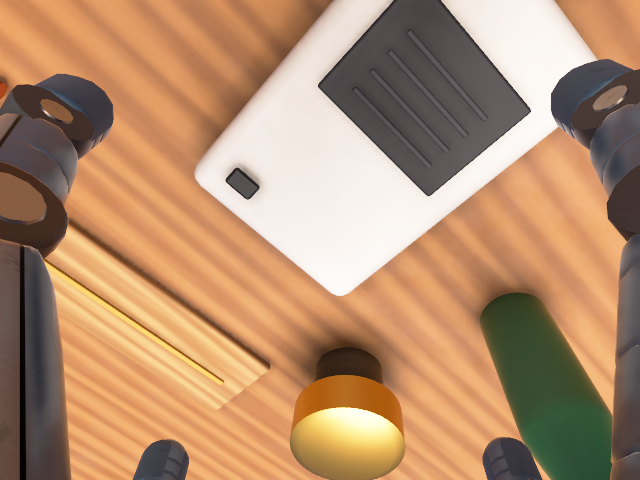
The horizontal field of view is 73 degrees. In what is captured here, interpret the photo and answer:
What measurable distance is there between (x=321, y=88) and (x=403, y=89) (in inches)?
1.64

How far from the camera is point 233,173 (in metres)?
0.25

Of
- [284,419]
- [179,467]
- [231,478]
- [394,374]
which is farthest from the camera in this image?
[231,478]

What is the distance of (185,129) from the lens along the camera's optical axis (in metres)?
0.27

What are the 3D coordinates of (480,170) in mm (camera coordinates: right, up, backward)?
(89, 39, -242)

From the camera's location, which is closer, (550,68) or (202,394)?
(550,68)

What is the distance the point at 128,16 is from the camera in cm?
24.3

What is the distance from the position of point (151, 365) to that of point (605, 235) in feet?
1.16

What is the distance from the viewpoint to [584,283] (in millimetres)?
304

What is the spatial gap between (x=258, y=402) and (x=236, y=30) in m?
0.30

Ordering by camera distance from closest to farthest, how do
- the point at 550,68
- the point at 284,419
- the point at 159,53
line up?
1. the point at 550,68
2. the point at 159,53
3. the point at 284,419

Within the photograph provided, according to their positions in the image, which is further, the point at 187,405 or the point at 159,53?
the point at 187,405

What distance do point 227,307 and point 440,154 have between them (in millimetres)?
198

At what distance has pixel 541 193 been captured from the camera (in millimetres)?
275

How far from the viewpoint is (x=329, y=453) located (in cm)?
30.2

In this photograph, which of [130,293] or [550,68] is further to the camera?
[130,293]

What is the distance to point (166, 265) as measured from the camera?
323 millimetres

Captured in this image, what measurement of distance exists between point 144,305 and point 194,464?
0.21 metres

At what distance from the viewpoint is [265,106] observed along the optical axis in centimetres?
23.4

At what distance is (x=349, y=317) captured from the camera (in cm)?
33.4

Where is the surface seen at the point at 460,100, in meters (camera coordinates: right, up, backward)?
(0.071, 0.071, -0.221)

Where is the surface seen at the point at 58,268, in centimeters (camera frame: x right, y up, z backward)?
(-19.3, -2.1, -32.1)

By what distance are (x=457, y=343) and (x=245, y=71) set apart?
0.814 feet
